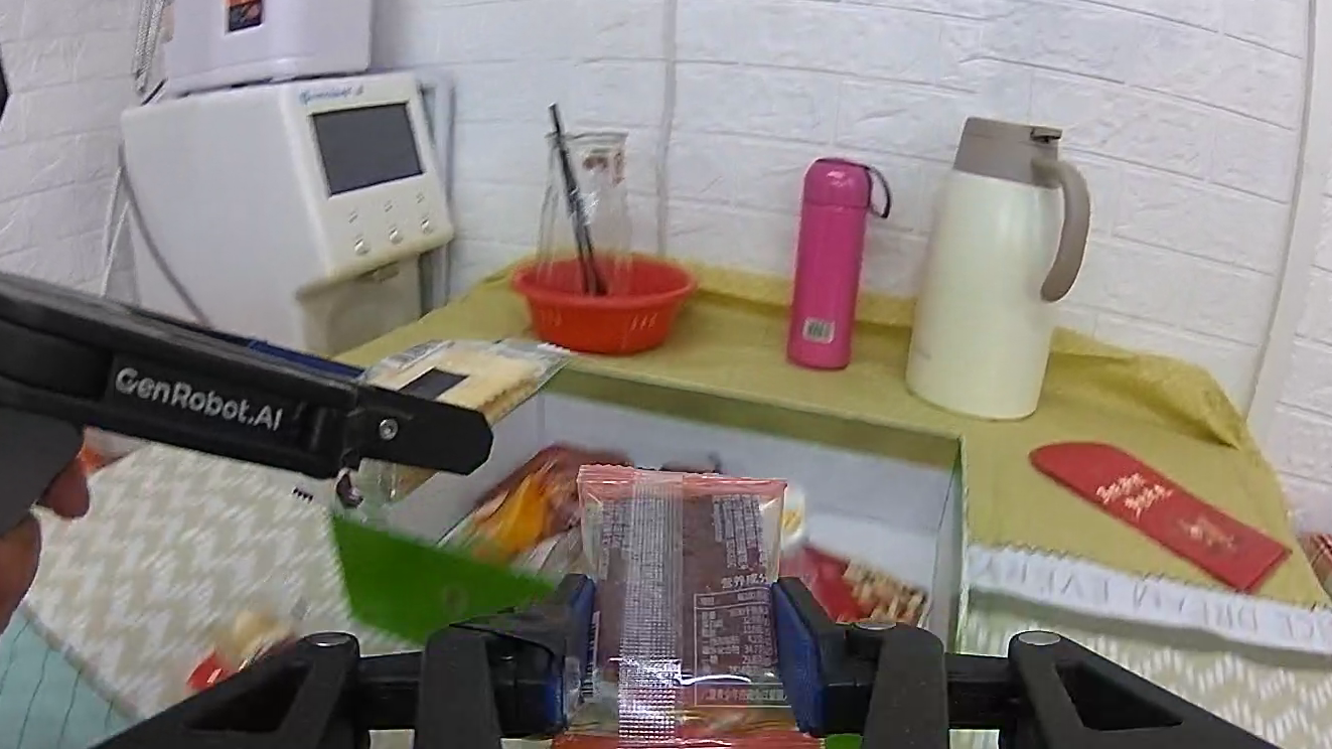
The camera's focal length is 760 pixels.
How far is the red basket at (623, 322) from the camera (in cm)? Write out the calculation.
Actual size ~ 14.3 cm
Opposite edges: (530, 310), (683, 301)
Apparent size = sqrt((683 - 530)**2 + (310 - 301)**2) = 153 px
Distance = focal length * actual size / apparent size = 760 * 14.3 / 153 = 71.0 cm
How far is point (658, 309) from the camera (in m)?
0.697
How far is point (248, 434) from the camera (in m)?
0.121
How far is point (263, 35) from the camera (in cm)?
66.1
